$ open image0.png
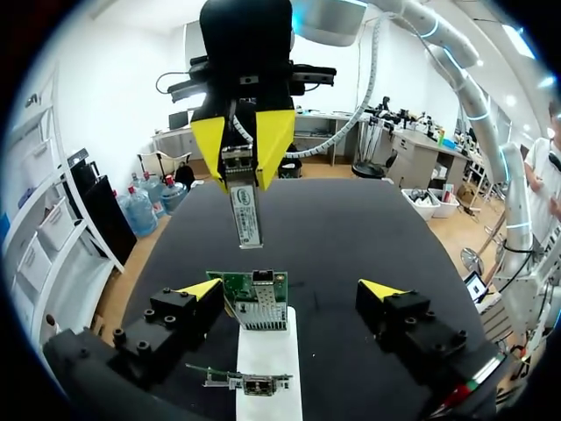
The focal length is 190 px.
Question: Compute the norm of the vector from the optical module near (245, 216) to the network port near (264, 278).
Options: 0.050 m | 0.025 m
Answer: 0.050 m

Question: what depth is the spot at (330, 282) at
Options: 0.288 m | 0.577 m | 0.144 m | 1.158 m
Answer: 0.288 m

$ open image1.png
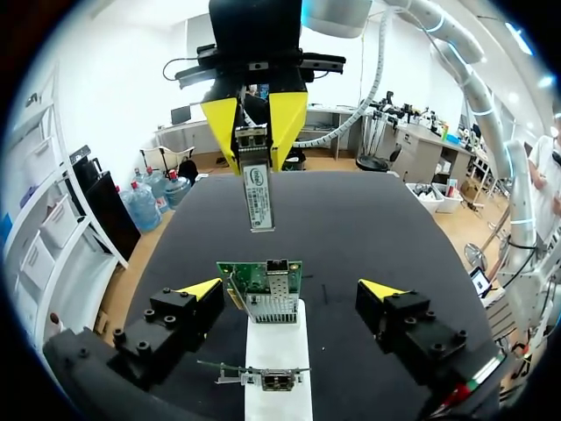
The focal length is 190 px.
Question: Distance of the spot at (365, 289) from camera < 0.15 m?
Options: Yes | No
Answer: Yes

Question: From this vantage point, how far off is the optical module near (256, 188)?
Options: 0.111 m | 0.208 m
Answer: 0.111 m

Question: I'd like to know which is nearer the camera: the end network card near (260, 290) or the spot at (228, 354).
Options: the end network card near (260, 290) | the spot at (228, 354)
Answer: the end network card near (260, 290)

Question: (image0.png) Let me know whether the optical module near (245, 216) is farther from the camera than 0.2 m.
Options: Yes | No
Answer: No

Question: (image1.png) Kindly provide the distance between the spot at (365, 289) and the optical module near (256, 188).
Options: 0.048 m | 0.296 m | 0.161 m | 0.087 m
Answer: 0.087 m

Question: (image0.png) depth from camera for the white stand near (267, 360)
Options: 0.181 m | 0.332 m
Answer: 0.181 m

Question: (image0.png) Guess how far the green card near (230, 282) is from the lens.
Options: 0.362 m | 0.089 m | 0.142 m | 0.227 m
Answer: 0.142 m

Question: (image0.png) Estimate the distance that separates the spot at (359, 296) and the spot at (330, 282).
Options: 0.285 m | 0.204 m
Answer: 0.204 m

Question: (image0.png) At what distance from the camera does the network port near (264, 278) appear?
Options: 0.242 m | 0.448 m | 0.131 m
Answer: 0.131 m

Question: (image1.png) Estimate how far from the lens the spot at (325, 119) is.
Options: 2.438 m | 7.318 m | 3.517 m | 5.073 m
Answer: 2.438 m

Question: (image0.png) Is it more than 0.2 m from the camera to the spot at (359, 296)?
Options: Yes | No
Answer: No

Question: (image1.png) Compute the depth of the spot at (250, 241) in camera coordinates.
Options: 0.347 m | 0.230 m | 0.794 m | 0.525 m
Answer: 0.347 m

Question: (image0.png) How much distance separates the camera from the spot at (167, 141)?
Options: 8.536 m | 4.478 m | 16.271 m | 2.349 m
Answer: 2.349 m

